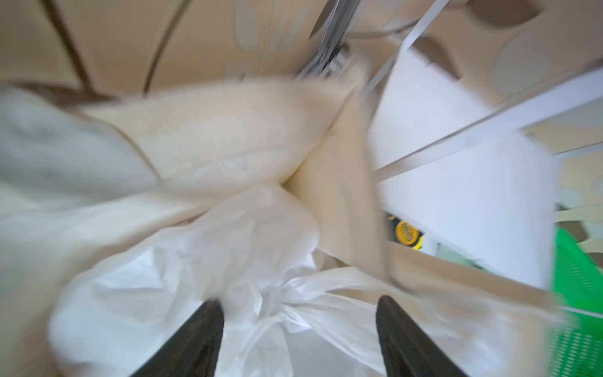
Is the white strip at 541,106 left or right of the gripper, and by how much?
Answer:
0.086 meters right.
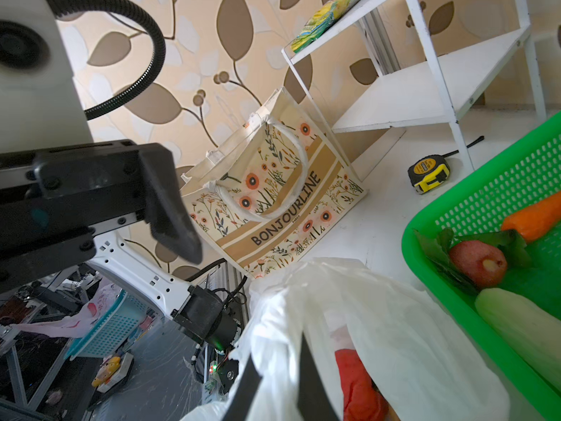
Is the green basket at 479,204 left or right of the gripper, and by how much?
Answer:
0.272 meters right.
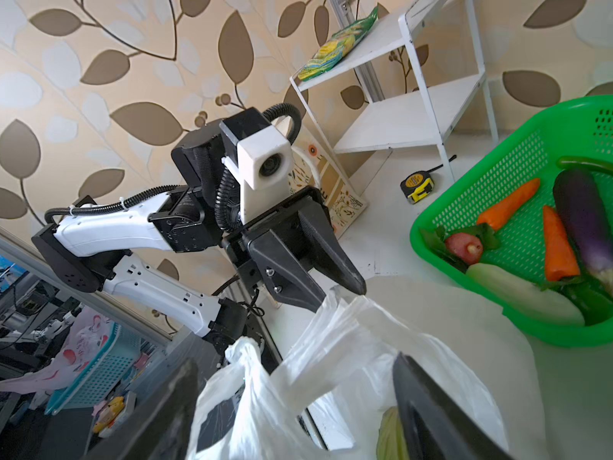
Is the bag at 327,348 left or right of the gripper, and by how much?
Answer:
0.018 meters right.
